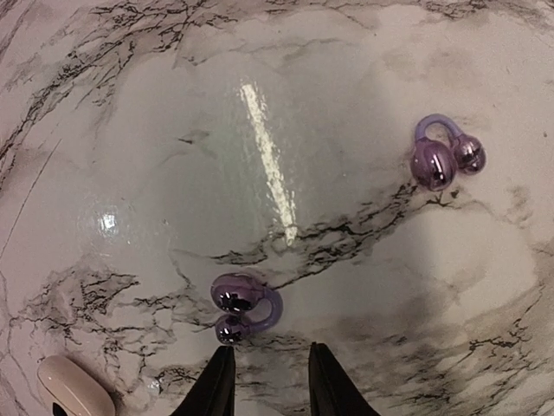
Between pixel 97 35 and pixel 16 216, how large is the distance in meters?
0.12

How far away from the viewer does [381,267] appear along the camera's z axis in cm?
10.5

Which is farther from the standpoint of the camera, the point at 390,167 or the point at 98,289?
the point at 98,289

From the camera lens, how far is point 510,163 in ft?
0.31

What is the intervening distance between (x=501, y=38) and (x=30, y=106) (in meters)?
0.26

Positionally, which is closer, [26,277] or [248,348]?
[248,348]

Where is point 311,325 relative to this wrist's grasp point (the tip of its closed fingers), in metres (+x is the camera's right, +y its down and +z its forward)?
(0.015, -0.005, 0.016)

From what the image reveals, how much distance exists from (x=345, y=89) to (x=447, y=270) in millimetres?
81

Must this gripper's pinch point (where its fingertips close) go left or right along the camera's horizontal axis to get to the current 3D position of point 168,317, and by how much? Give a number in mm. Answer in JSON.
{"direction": "left", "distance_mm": 46}

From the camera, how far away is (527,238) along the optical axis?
9.4 centimetres

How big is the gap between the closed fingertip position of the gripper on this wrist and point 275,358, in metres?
0.02

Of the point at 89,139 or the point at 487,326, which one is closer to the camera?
the point at 487,326

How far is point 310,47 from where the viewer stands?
10.8 centimetres

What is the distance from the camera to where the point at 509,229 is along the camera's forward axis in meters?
0.10

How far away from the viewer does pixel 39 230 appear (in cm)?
13.4

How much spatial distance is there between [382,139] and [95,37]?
0.15 metres

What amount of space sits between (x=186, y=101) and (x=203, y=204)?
0.04m

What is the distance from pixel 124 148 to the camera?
0.402 feet

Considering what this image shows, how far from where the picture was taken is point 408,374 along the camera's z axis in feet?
0.34

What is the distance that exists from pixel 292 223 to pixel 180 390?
97mm

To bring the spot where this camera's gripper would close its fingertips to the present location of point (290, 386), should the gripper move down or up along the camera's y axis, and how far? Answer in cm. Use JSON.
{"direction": "down", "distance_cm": 2.5}

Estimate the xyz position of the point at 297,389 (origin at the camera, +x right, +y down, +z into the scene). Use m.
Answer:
(0.012, 0.078, 0.110)

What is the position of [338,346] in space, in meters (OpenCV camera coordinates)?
(0.027, 0.056, 0.108)

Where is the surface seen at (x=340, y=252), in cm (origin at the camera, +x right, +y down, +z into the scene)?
(2.6, 1.7, 10.7)

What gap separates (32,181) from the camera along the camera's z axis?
0.13m
